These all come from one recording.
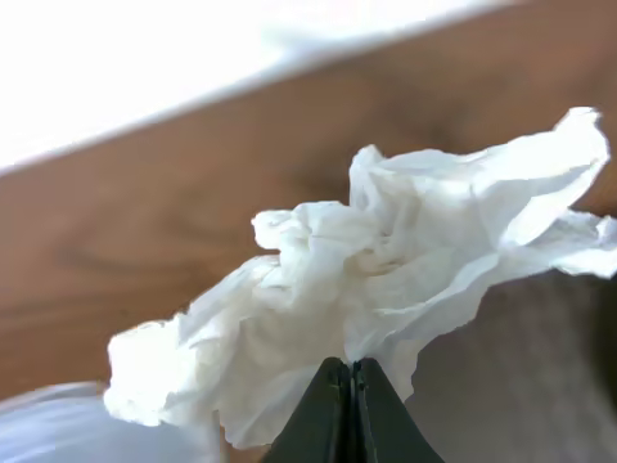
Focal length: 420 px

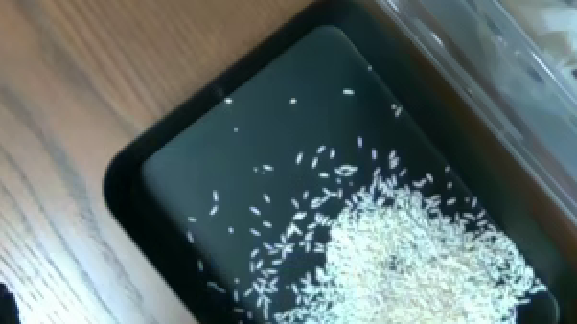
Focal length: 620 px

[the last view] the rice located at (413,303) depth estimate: 40.3 cm.
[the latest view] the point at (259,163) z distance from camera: 39.4 cm.
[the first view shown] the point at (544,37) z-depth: 30.1 cm.
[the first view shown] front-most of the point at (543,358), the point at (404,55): The point at (543,358).
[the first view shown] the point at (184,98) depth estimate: 35.2 cm.
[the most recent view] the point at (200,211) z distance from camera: 39.1 cm.
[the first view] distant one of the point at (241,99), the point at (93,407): The point at (241,99).
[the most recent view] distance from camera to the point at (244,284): 39.4 cm.
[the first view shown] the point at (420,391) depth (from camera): 24.3 cm.
